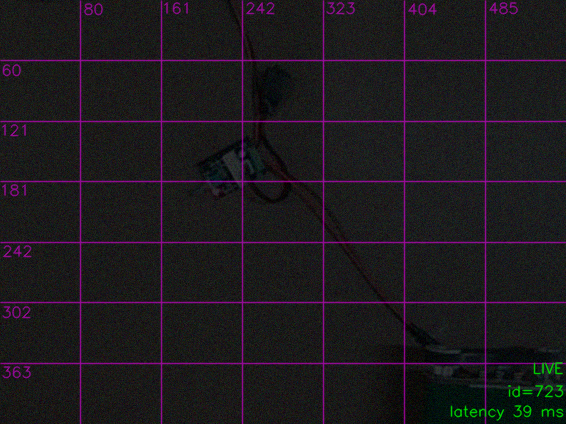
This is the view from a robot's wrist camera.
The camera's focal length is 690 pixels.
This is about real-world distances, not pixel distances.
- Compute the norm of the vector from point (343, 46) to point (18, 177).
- Somewhere around 0.293 m.
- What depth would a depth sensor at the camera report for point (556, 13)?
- 0.632 m or so.
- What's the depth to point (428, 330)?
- 0.611 m or so.
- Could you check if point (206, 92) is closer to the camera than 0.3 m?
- No.
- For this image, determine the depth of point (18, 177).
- Depth: 0.559 m.
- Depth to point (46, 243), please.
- Close to 0.561 m.
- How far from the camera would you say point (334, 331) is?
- Roughly 0.598 m.
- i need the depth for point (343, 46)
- Somewhere near 0.603 m.
